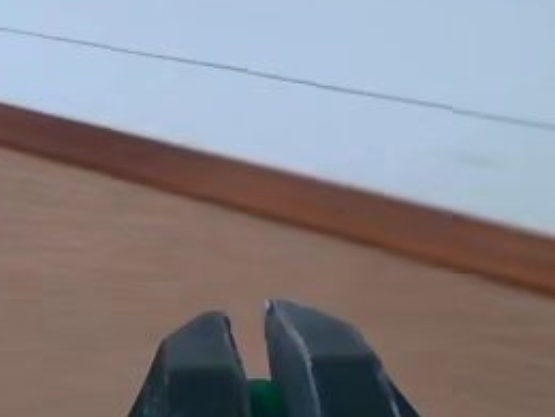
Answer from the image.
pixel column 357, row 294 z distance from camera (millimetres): 198
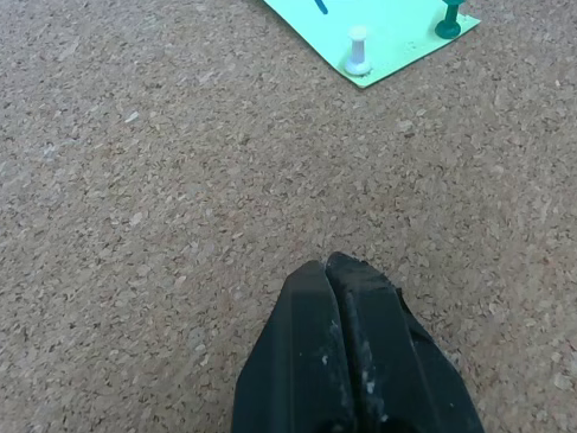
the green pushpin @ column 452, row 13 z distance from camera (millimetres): 146
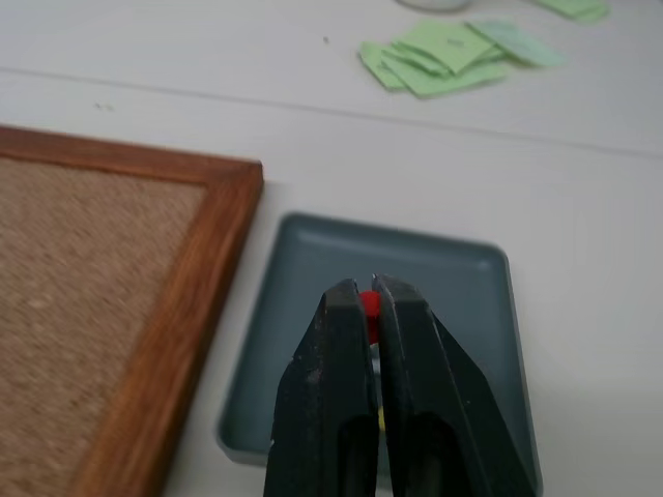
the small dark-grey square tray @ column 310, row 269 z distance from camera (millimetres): 165
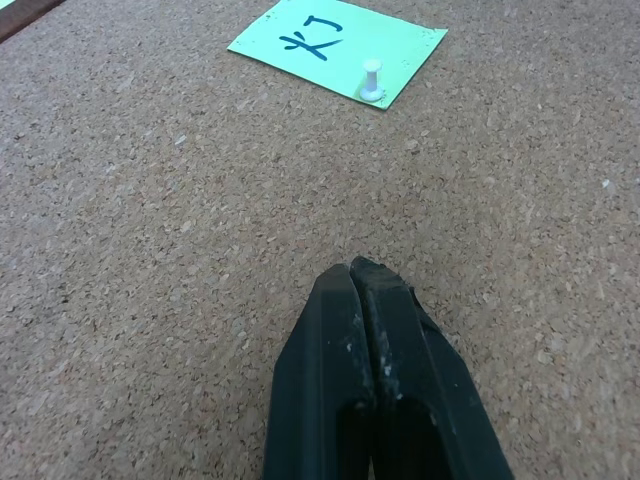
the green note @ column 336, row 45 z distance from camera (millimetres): 158
